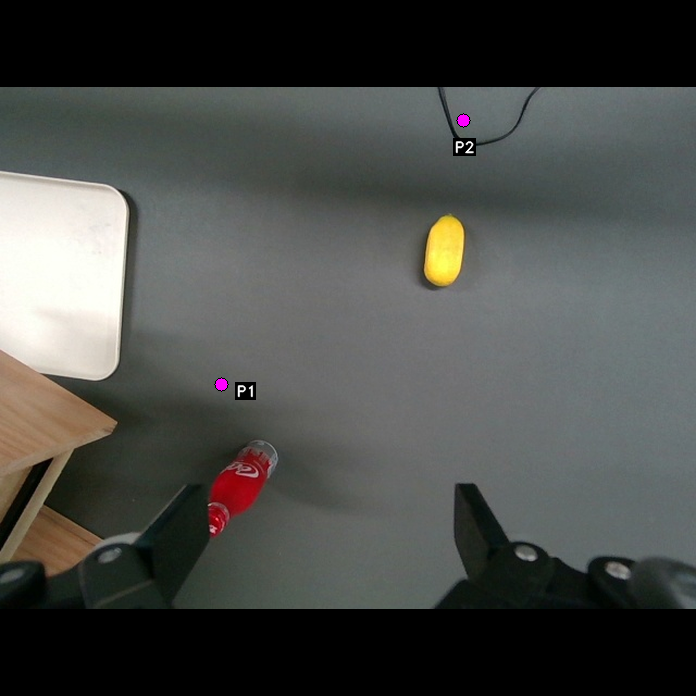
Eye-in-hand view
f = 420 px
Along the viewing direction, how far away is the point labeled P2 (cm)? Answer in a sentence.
The distance from the camera to the point labeled P2 is 54.4 centimetres.
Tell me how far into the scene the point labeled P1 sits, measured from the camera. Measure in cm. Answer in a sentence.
The depth of the point labeled P1 is 59.2 centimetres.
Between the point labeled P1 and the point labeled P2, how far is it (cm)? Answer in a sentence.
The segment joining the point labeled P2 and the point labeled P1 has a length of 48.4 centimetres.
